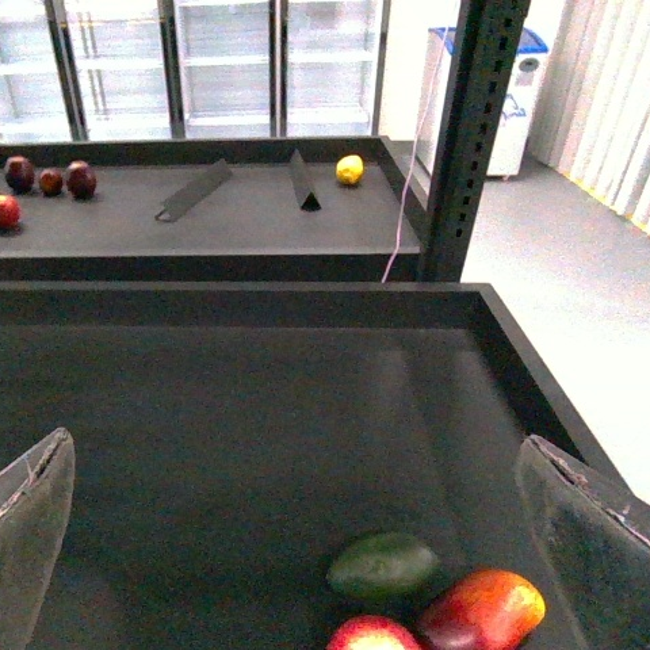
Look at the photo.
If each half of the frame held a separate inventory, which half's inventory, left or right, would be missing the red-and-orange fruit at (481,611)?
left
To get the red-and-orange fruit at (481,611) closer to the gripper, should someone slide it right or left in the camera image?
left
